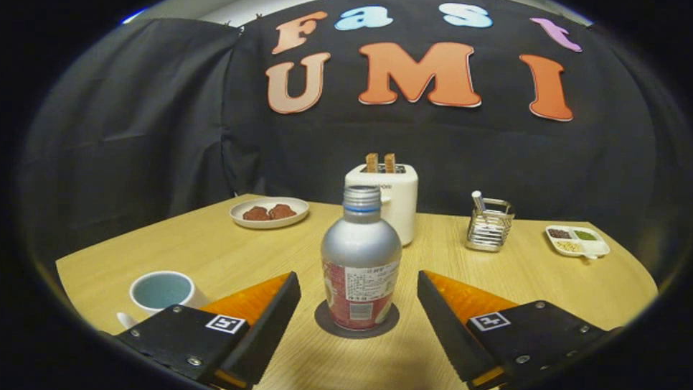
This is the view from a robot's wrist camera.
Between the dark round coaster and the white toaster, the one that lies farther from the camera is the white toaster.
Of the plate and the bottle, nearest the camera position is the bottle.
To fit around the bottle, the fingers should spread 0.068 m.
